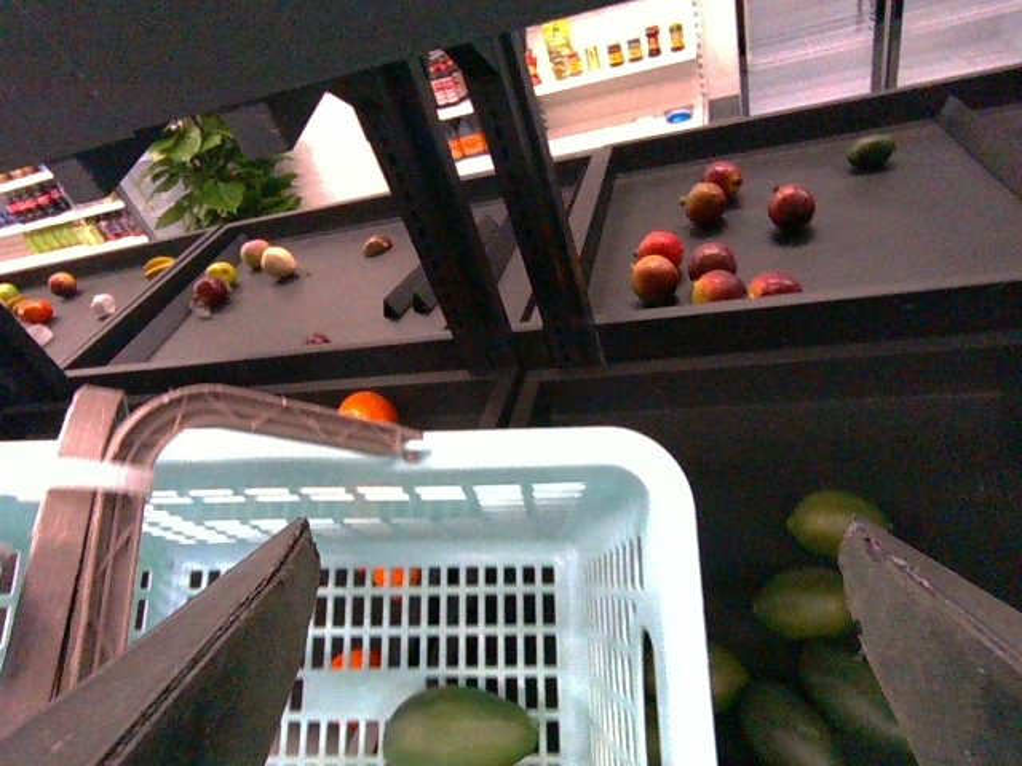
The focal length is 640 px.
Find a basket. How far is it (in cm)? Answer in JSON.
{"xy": [481, 455], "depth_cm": 28.8}
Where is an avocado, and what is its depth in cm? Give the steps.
Pixel: (460, 726)
Endpoints: (385, 724), (538, 724)
Span in pixels = 538 - 385 = 153 px
Actual span ≈ 10.2 cm
Depth = focal length * actual span / span in pixels = 640 * 10.2 / 153 = 42.7 cm
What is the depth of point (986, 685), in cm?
7.4
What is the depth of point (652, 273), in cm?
98.7
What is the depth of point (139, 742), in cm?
5.9
